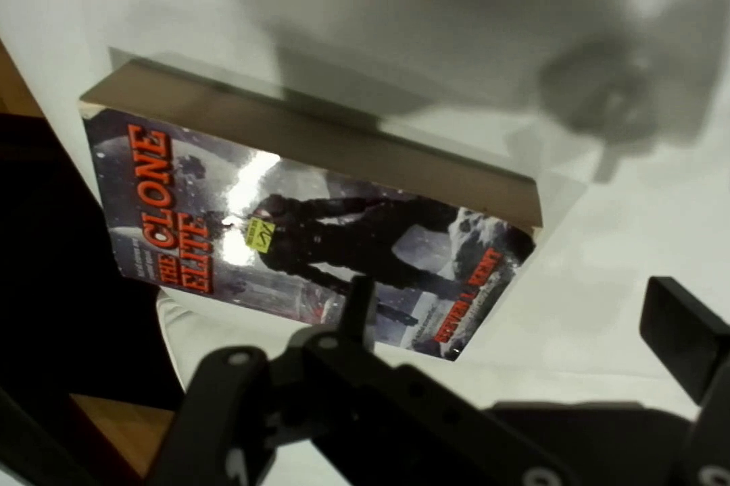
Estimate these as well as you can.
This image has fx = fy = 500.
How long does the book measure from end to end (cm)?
Around 16.9cm
